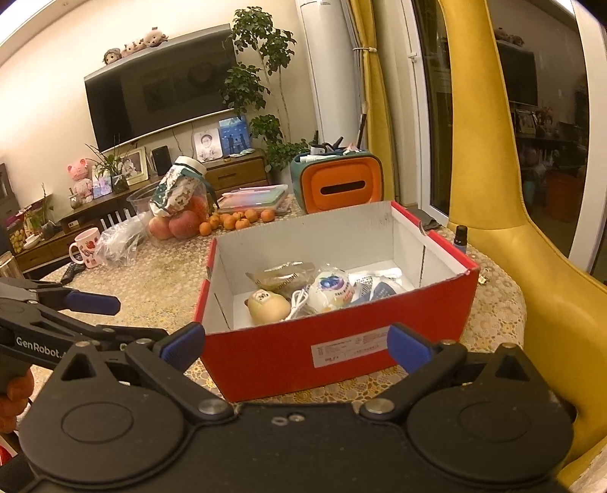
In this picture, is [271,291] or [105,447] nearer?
[105,447]

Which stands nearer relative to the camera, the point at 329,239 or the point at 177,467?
the point at 177,467

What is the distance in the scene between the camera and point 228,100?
159.7cm

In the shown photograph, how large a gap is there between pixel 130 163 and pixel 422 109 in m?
2.061

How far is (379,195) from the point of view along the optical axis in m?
0.603

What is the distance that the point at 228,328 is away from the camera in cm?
35.2

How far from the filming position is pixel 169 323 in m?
0.409

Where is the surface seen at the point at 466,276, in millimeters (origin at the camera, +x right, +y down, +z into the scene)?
(158, 16, 230)

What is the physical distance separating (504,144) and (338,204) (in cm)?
37.9

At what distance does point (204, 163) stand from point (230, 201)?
1314 millimetres

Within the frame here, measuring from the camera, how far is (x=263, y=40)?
1.448m

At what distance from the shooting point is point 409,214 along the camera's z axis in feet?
1.174

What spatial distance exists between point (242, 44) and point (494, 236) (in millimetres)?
1853

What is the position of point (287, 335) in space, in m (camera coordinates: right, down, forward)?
(-0.009, 0.062, 0.227)

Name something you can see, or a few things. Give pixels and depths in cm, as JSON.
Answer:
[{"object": "red cardboard box", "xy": [342, 360], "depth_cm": 25.8}, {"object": "yellow chair", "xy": [512, 228], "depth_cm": 43.1}, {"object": "white round packet", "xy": [330, 290], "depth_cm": 34.6}, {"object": "small dark bottle", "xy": [461, 237], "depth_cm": 40.1}, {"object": "tan pear-shaped toy", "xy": [268, 305], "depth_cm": 34.0}]

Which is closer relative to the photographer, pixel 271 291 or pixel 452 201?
pixel 271 291

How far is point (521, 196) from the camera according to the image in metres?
0.427

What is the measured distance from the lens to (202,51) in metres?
1.491
